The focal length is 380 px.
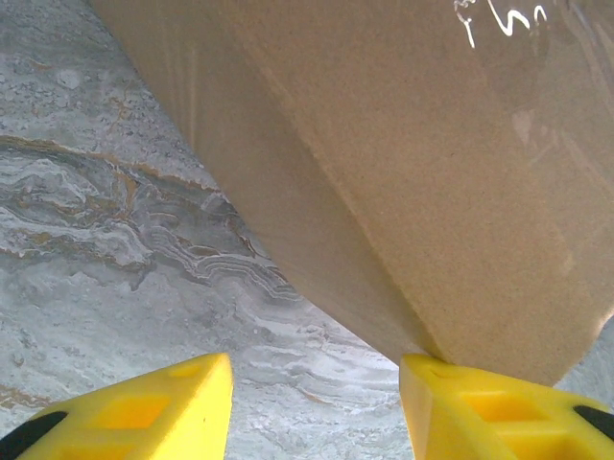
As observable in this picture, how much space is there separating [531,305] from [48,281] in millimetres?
215

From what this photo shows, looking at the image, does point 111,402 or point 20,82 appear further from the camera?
point 20,82

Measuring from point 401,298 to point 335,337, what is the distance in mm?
168

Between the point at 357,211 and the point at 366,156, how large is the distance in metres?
0.011

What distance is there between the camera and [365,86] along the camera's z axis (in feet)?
0.251

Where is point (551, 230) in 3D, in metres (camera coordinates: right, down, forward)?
(0.062, 0.000, 0.096)

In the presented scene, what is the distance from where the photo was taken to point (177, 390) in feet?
0.229

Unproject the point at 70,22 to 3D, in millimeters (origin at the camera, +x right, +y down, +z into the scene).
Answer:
(-127, -110, 196)

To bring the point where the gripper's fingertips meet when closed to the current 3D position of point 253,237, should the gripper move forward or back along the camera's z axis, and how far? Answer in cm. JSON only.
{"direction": "forward", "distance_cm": 13.4}

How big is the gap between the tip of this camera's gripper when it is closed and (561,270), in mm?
68

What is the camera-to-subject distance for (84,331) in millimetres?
198

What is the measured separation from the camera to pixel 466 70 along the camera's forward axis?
0.085 meters

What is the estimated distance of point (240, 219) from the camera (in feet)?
0.739

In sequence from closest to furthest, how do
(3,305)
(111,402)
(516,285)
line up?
(111,402), (516,285), (3,305)

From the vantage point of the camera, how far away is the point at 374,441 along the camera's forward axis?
25.4cm

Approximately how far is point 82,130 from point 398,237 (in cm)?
19.0

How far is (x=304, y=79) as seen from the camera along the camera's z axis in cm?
7.4

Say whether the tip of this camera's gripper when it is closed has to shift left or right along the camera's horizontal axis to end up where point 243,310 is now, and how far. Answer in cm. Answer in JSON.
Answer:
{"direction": "left", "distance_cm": 4.2}

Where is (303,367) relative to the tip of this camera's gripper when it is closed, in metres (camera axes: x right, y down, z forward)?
(-0.006, 0.052, 0.145)

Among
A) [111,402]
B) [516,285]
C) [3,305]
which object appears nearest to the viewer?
[111,402]

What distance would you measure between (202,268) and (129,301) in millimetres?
42

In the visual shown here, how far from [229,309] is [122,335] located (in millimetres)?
59

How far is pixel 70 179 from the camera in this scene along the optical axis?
0.196 metres

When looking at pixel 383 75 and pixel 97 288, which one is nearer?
pixel 383 75

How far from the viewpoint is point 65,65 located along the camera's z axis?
196 millimetres

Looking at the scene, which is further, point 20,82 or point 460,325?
point 20,82

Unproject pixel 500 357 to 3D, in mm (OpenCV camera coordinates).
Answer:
(45, 30, 89)
